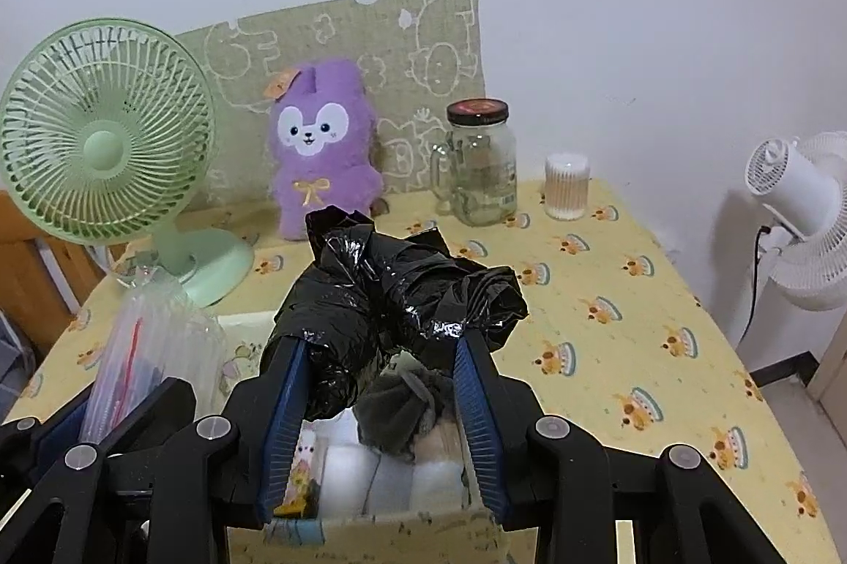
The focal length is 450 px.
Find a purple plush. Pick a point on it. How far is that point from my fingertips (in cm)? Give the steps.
Where the fingertips would meet: pixel (385, 352), depth ≈ 12.9 cm
Purple plush: pixel (321, 124), depth ≈ 51.7 cm
Ahead = object depth - fingertip depth = 51.7 - 12.9 = 38.8 cm
Right of the fingertips ≈ -7.2 cm
Down from the fingertips ≈ -15.8 cm
Straight-line distance = √(ahead² + right² + down²) = √(38.8² + (-7.2)² + (-15.8)²) = 42.5 cm
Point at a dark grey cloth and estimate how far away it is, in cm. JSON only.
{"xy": [403, 405], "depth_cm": 26.8}
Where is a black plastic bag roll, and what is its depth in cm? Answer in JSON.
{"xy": [375, 296], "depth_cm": 12.8}
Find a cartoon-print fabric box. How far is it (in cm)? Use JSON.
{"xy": [419, 521], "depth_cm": 15.3}
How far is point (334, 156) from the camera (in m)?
0.516
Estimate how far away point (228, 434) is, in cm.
7.3
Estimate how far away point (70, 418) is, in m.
0.102
